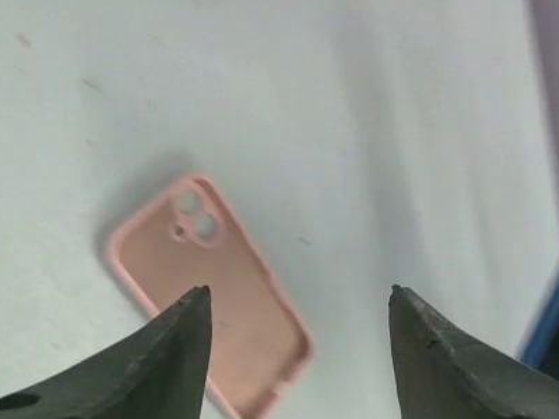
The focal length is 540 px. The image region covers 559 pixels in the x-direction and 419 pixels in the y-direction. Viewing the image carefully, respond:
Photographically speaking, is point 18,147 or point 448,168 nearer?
point 18,147

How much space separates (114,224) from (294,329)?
5.60 inches

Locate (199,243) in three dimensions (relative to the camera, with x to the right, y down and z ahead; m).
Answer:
(-0.046, 0.020, 0.313)

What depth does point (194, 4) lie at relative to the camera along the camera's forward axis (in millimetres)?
321

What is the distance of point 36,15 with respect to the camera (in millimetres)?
261

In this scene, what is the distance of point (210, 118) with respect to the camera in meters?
0.325

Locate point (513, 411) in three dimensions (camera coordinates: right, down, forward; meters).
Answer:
(0.029, 0.025, 0.065)

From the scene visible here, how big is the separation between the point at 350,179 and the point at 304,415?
0.568 ft

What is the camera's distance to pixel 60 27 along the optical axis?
269 millimetres

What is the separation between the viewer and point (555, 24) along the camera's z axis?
2.139 feet

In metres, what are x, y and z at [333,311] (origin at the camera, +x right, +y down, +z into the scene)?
(0.039, 0.074, 0.390)

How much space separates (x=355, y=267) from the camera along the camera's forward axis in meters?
0.409

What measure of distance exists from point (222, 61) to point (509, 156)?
401 mm

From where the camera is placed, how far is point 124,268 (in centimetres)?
28.2

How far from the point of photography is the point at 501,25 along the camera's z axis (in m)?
0.599

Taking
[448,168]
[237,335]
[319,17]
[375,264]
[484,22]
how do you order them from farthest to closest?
[484,22], [448,168], [375,264], [319,17], [237,335]

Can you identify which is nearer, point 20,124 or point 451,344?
point 451,344

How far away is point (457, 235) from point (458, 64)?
168 millimetres

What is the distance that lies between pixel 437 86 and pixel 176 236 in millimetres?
313

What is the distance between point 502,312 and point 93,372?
0.569 metres

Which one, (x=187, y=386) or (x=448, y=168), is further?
(x=448, y=168)

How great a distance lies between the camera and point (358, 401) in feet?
1.327

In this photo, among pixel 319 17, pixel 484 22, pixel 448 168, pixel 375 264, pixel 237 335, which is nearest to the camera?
pixel 237 335
